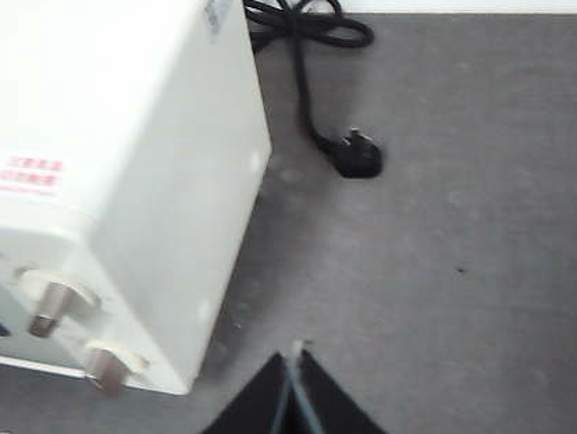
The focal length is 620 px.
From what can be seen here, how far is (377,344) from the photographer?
0.41 m

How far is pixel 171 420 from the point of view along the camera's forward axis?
39.8 centimetres

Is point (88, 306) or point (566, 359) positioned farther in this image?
point (566, 359)

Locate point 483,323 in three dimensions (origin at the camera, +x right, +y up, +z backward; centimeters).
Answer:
(13.0, -7.1, -41.4)

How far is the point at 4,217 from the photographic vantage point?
24.3 centimetres

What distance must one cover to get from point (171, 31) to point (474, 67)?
0.34 m

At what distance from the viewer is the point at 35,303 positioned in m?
0.30

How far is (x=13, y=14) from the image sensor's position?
1.033 ft

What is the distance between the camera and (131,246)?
0.28 meters

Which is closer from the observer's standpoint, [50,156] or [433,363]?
[50,156]

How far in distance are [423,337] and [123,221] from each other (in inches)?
9.11

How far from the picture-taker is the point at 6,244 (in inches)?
10.03

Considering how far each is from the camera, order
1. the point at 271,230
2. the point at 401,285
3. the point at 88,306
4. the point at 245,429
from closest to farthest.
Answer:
the point at 245,429, the point at 88,306, the point at 401,285, the point at 271,230

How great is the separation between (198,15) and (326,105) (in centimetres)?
24.6

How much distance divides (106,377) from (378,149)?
27.2cm

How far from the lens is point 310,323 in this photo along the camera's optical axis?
0.43m

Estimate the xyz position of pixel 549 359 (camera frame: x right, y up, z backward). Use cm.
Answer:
(16.6, -9.1, -39.4)

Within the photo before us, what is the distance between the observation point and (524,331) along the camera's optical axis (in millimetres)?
407

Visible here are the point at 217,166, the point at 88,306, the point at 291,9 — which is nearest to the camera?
the point at 88,306

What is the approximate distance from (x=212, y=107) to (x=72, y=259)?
130mm

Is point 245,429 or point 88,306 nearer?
point 245,429

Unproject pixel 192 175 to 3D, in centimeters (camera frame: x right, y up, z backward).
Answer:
(-5.0, 2.2, -33.1)

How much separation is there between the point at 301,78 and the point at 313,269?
19.4 centimetres
